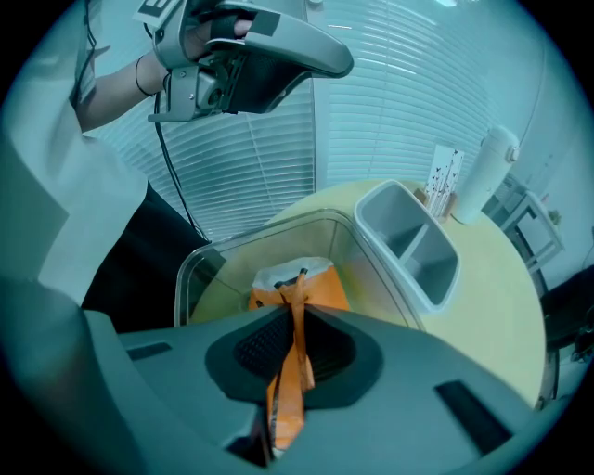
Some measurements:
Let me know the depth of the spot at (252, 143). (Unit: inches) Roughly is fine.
12
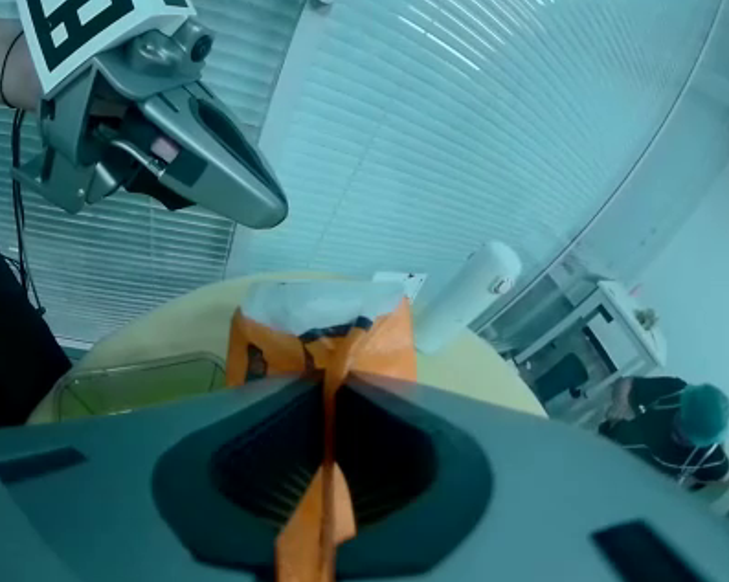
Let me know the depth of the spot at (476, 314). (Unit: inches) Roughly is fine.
15
